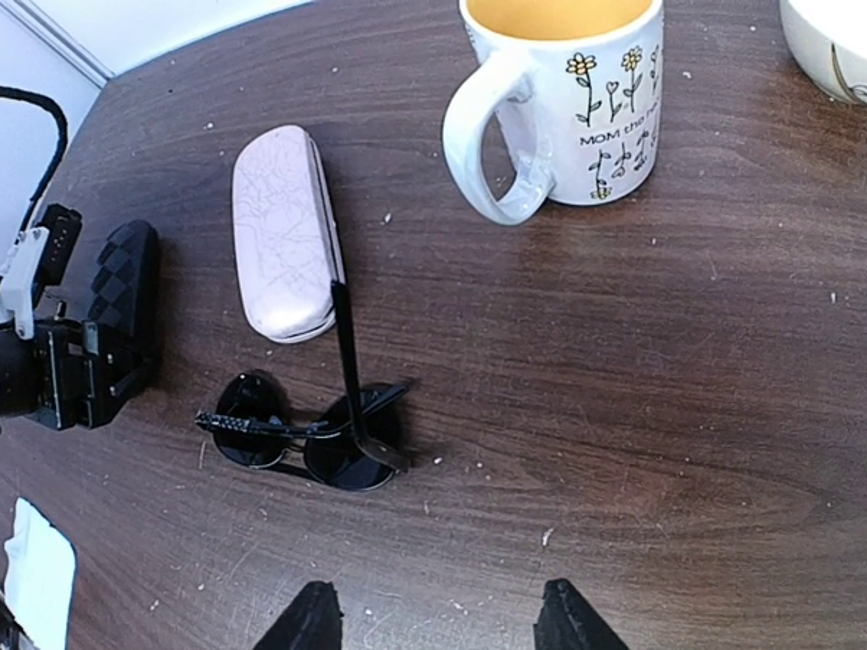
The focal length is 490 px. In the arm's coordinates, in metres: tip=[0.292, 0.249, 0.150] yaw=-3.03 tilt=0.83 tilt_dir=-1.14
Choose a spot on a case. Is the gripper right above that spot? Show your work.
Case: at (288, 255)
Going straight down, the gripper lands at: (531, 552)
Offset right in the picture ≈ -0.119 m
Offset up in the picture ≈ 0.161 m
Picture right, in the arm's axes = (cos(yaw), sin(yaw)) = (cos(-3.03), sin(-3.03)) = (-0.994, -0.111)
Picture up, in the arm's axes = (-sin(yaw), cos(yaw)) = (0.111, -0.994)
Move = offset right · picture right + offset up · picture up = -0.119 · (-0.994, -0.111) + 0.161 · (0.111, -0.994) = (0.136, -0.147) m
New position = tip + move = (0.292, 0.249) + (0.136, -0.147) = (0.428, 0.102) m
Distance to move = √(0.136² + (-0.147)²) = 0.200 m
Lined up (within 0.02 m)? 0.200 ≥ 0.02, so no
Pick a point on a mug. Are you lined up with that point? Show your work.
Mug: at (568, 78)
Going straight down, the gripper lands at: (531, 552)
Offset right in the picture ≈ 0.047 m
Offset up in the picture ≈ 0.171 m
Picture right, in the arm's axes = (cos(yaw), sin(yaw)) = (cos(-3.03), sin(-3.03)) = (-0.994, -0.111)
Picture up, in the arm's axes = (-sin(yaw), cos(yaw)) = (0.111, -0.994)
Move = offset right · picture right + offset up · picture up = 0.047 · (-0.994, -0.111) + 0.171 · (0.111, -0.994) = (-0.028, -0.175) m
New position = tip + move = (0.292, 0.249) + (-0.028, -0.175) = (0.264, 0.074) m
Distance to move = √((-0.028)² + (-0.175)²) = 0.177 m
Lined up (within 0.02 m)? 0.177 ≥ 0.02, so no
